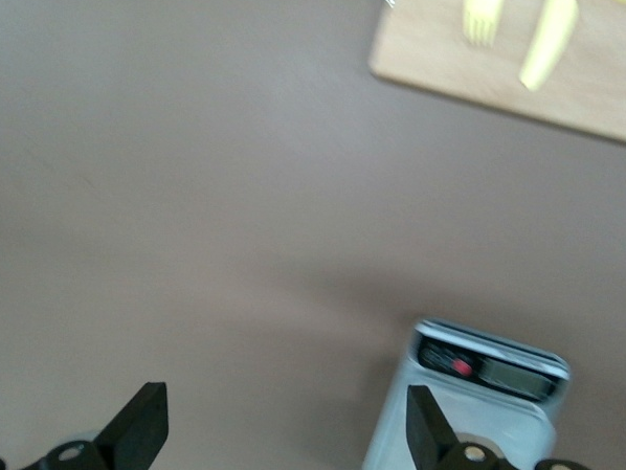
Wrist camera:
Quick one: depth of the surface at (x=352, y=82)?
roughly 38.2cm

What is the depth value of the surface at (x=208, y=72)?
roughly 40.1cm

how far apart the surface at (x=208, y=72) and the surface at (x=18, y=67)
roughly 21.3cm

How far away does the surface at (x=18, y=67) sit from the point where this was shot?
roughly 43.0cm

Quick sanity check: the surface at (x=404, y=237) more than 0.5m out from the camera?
no

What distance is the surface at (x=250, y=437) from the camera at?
roughly 45.0cm

